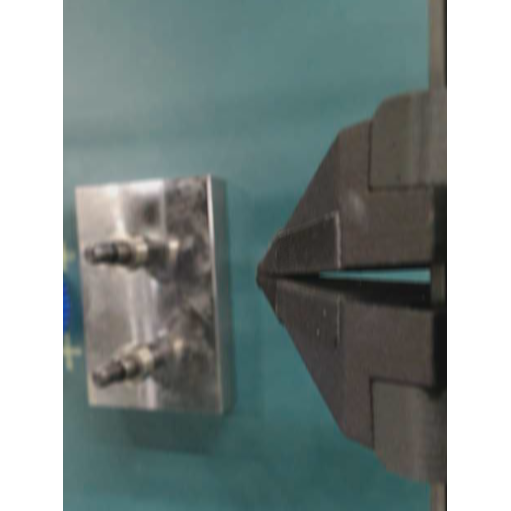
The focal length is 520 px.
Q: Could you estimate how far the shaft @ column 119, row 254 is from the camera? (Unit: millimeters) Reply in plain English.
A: The shaft @ column 119, row 254 appears at a camera distance of 294 millimeters.
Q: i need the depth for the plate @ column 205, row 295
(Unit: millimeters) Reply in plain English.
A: The plate @ column 205, row 295 is at a depth of 319 millimeters.
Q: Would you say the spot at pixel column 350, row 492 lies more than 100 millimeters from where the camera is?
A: Yep.
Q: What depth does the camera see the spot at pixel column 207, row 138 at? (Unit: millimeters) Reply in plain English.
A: The distance from the camera to the spot at pixel column 207, row 138 comes out to 337 millimeters.
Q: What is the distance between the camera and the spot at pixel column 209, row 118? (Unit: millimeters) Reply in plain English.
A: From the lens, the spot at pixel column 209, row 118 is about 335 millimeters away.
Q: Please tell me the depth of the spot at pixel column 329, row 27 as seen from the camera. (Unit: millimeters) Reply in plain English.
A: The image puts the spot at pixel column 329, row 27 at a depth of 307 millimeters.
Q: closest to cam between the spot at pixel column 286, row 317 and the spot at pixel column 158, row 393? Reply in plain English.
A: From the camera's viewpoint, the closer of the spot at pixel column 286, row 317 and the spot at pixel column 158, row 393 is the spot at pixel column 286, row 317.
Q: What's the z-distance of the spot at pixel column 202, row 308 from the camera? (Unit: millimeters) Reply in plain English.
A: The image puts the spot at pixel column 202, row 308 at a depth of 320 millimeters.
